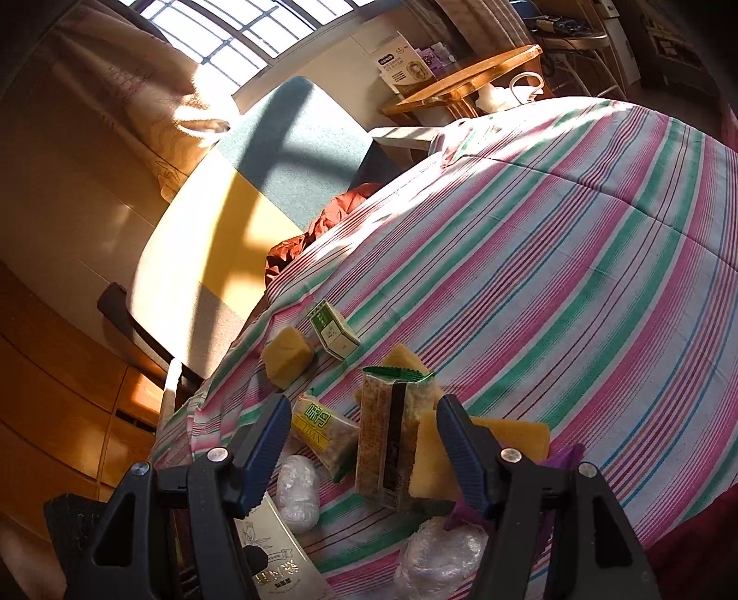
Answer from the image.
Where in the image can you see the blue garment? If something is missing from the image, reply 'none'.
none
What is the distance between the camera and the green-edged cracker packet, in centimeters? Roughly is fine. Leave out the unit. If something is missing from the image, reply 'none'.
17
